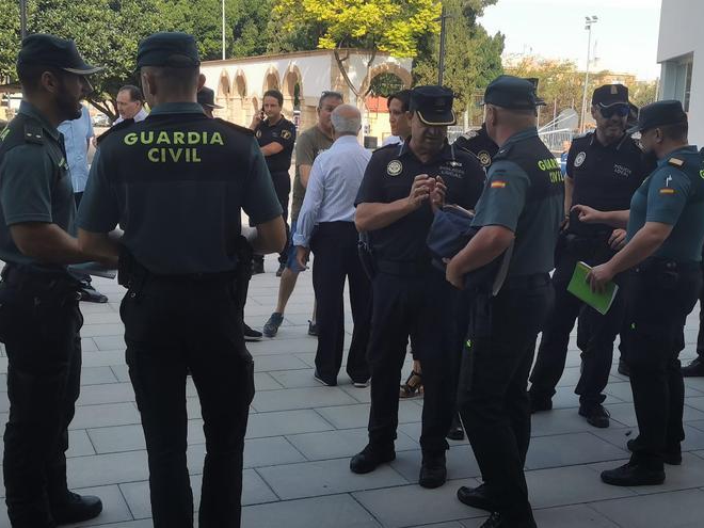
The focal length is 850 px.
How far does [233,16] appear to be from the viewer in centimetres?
5262

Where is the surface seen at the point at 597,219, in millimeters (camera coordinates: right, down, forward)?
(1482, -270, 5140)

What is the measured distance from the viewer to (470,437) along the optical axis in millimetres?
3589

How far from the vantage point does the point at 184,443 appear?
301 centimetres

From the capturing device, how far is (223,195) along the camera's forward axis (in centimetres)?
289

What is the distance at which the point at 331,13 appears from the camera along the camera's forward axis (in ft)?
133

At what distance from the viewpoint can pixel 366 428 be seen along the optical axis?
16.4 feet

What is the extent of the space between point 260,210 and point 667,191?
205cm

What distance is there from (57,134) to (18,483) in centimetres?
136

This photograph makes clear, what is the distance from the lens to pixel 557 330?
5.26 m

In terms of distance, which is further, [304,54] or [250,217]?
[304,54]

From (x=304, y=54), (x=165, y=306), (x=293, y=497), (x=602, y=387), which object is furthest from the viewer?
(x=304, y=54)

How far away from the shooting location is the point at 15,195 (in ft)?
9.98

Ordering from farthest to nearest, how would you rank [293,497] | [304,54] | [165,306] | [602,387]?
[304,54] > [602,387] > [293,497] > [165,306]

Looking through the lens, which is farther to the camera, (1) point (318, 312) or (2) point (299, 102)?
(2) point (299, 102)

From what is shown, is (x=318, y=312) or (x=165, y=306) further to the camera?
(x=318, y=312)

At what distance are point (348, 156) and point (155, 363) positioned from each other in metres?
3.09

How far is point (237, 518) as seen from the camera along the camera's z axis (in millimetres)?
3115

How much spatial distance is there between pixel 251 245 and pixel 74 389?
1.10 m

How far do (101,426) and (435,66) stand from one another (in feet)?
140

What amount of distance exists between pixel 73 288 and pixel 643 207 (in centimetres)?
274

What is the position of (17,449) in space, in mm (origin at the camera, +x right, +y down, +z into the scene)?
(-1286, 713, 3267)

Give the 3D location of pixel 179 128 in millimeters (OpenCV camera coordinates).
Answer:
(-574, -451, 2833)
